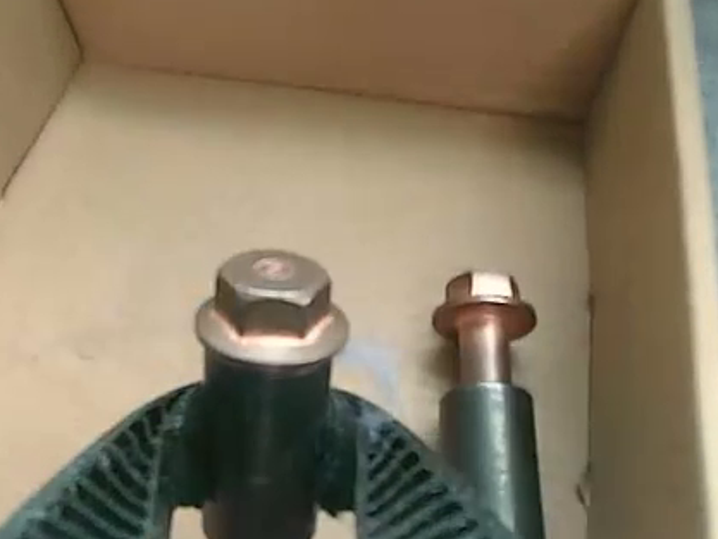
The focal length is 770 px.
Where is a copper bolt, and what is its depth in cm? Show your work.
Pixel: (484, 315)
Edge pixels: (462, 273), (510, 374)
Apparent span = √((510 − 462)² + (374 − 273)²) = 112 px
True span ≈ 2.2 cm
Distance from the camera = focal length × true span ÷ apparent span = 770 × 2.2 ÷ 112 = 15.1 cm
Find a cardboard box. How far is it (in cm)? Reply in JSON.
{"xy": [121, 97], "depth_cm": 21.1}
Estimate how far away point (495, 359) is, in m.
0.148
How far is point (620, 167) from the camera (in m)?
0.163
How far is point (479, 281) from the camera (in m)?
0.154
